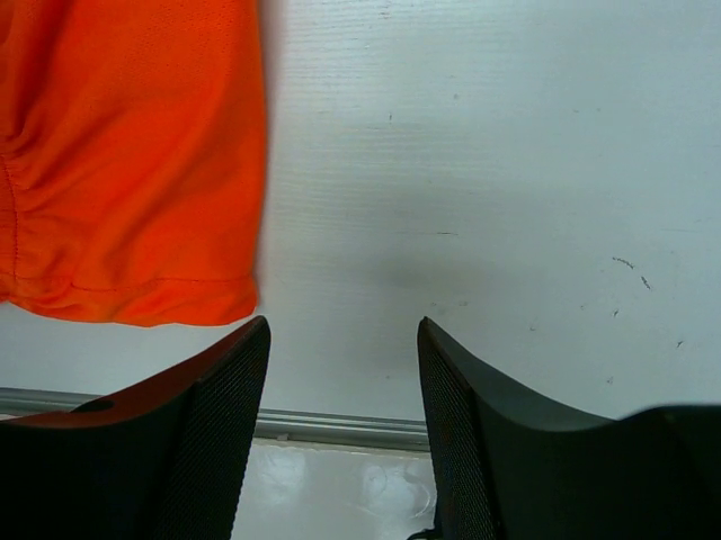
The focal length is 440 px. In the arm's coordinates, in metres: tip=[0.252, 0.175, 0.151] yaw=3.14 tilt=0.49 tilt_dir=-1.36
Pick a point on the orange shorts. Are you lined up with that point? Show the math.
Orange shorts: at (133, 109)
Where the gripper would land: (377, 213)
Error right in the picture: about -0.138 m
Error up in the picture: about 0.063 m
Picture right, in the arm's axes = (cos(yaw), sin(yaw)) = (cos(3.14), sin(3.14)) = (-1.000, 0.002)
Picture up, in the arm's axes = (-sin(yaw), cos(yaw)) = (-0.002, -1.000)
Move = error right * picture right + error up * picture up = -0.138 * (-1.000, 0.002) + 0.063 * (-0.002, -1.000) = (0.138, -0.063) m
Goal = tip + move = (0.252, 0.175) + (0.138, -0.063) = (0.390, 0.112) m
Distance to move = sqrt(0.138^2 + (-0.063)^2) = 0.152 m
Lined up (within 0.02 m)? 0.152 >= 0.02, so no
